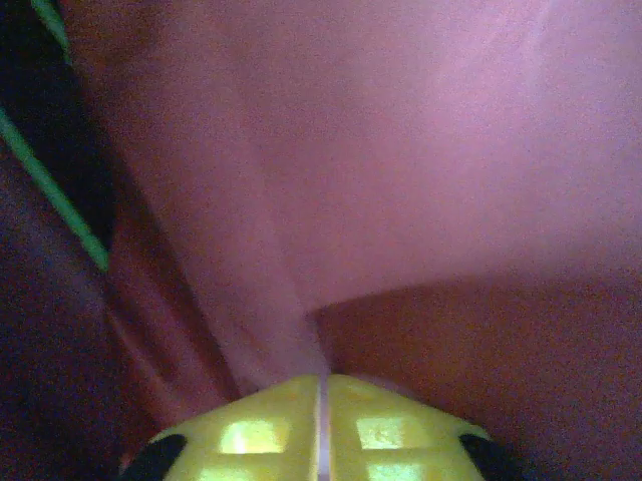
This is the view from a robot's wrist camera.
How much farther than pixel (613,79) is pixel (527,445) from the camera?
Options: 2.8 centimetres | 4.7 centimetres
2.8 centimetres
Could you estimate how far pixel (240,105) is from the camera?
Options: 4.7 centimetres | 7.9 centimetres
7.9 centimetres
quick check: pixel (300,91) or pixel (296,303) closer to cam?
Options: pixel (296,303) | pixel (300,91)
pixel (300,91)
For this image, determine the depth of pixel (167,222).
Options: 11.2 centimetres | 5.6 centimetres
11.2 centimetres
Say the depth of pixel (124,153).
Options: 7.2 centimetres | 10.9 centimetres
10.9 centimetres
